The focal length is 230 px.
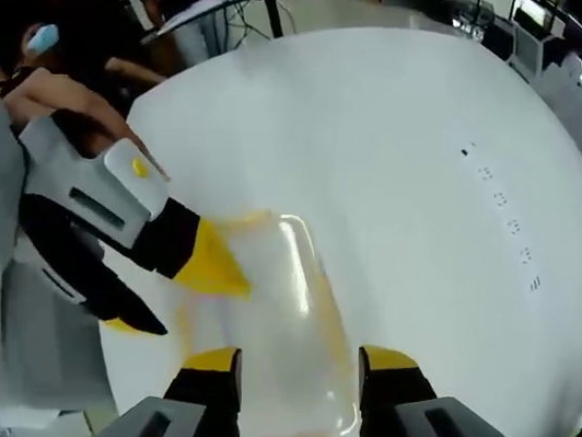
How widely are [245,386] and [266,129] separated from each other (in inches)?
12.50

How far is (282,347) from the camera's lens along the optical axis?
19.4 cm

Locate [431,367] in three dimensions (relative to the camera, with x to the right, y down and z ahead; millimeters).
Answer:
(137, 142, 160)

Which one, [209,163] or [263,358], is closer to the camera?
[263,358]

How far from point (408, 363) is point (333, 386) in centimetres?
14.2

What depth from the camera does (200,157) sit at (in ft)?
1.022

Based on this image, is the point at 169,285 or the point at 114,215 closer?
the point at 114,215

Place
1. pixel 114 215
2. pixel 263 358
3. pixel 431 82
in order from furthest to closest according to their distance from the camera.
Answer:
pixel 431 82 → pixel 263 358 → pixel 114 215

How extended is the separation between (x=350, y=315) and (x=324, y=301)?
0.029m

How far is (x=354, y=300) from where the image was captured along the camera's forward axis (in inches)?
7.96

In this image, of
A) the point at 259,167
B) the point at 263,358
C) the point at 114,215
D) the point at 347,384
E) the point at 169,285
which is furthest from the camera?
the point at 259,167

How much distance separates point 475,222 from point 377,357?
23.4 centimetres

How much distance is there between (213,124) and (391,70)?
0.342 m

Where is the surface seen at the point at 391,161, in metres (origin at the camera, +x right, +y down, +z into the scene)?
(0.122, -0.072, 0.260)

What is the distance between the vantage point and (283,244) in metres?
0.237

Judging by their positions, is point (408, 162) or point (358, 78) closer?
point (408, 162)

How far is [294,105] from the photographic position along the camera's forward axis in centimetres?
32.7

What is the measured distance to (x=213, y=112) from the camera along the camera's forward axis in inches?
14.01

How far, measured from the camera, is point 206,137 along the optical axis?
0.329 meters

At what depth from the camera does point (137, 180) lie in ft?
0.206

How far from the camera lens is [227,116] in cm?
34.2

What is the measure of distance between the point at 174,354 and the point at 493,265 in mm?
380

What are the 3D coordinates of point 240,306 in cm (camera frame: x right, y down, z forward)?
(-5.2, 8.7, 21.7)
